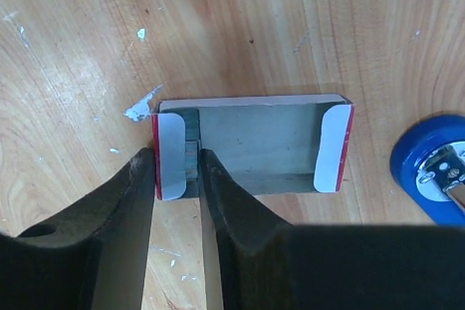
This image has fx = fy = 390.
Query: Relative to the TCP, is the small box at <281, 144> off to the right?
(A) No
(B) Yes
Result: (B) Yes
